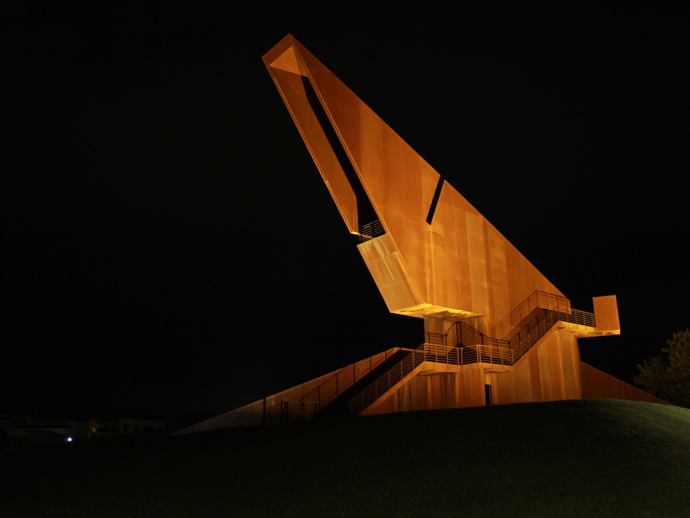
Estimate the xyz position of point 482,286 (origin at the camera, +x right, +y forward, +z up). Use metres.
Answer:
(6.13, 28.17, -1.22)

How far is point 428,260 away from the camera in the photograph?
84.1 ft

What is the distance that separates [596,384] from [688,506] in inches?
1028

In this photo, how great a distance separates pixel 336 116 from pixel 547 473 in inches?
598

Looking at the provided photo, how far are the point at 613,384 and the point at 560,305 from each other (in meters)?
7.45

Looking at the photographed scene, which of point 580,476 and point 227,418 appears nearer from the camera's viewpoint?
point 580,476

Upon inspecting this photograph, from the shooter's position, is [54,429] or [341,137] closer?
[341,137]

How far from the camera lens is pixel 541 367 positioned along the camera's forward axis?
28.9m

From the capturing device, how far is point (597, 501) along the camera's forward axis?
10867mm

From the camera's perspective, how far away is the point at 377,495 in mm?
11884

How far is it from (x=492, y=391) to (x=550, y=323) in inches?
166

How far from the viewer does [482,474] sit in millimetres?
12605

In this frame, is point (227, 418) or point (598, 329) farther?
point (598, 329)

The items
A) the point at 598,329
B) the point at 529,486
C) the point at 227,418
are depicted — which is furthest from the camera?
the point at 598,329

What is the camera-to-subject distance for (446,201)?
2741 cm

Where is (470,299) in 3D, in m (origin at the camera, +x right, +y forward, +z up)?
(5.41, 27.33, -1.75)

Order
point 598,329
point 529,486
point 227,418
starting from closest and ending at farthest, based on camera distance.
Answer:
1. point 529,486
2. point 227,418
3. point 598,329

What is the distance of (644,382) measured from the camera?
141 ft

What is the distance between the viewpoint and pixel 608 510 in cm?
1050

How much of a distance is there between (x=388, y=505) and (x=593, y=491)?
364 cm

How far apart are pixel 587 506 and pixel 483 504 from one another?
5.62ft

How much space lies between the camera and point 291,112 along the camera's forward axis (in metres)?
24.9

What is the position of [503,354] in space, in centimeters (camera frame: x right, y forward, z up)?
(680, 2727, -409)
